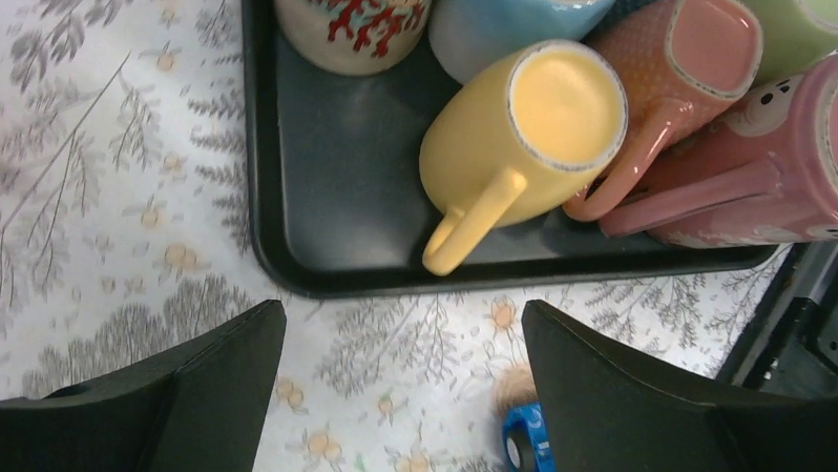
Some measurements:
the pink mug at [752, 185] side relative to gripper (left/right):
right
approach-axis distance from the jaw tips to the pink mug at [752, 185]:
7.7 cm
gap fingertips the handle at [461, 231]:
7.5 cm
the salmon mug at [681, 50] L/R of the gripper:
right
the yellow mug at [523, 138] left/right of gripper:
right
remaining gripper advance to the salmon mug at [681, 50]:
11.1 cm
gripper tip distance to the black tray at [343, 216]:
12.8 cm
